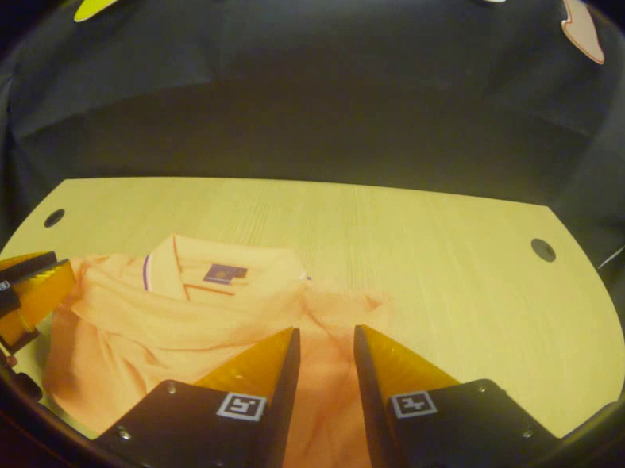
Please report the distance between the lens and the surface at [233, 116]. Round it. 11in
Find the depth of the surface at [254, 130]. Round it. 12in
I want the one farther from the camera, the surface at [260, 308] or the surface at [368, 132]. the surface at [368, 132]
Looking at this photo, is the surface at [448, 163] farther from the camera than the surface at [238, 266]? yes
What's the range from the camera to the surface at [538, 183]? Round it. 13in
